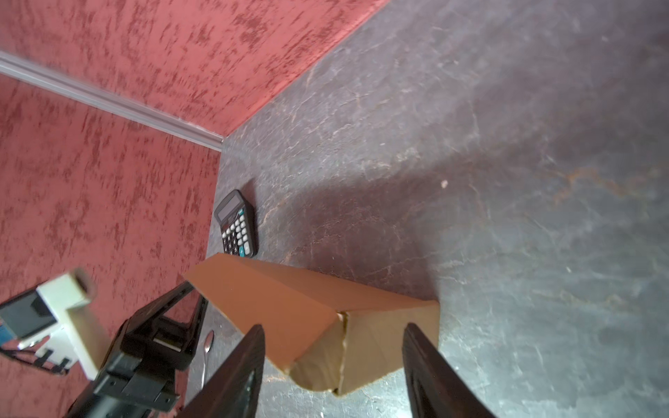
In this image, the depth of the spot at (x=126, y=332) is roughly 21.2 cm.
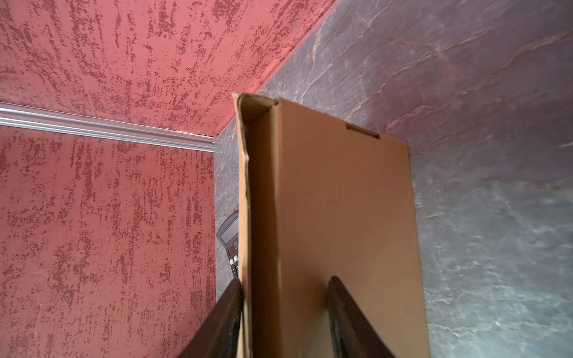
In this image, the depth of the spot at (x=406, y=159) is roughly 16.9 cm.
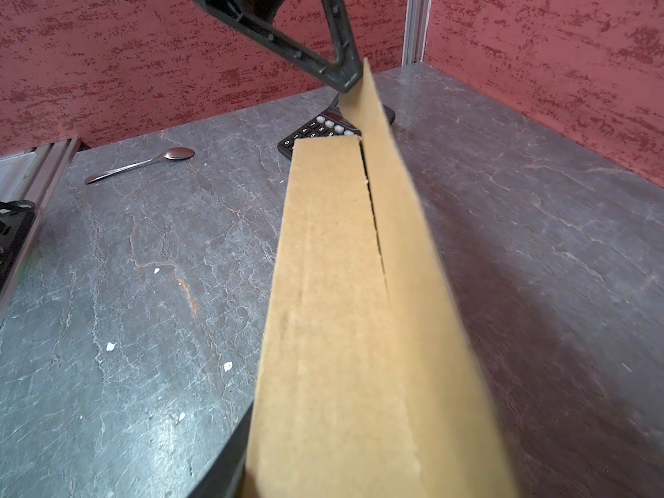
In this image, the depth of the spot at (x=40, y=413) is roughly 22.2 cm.
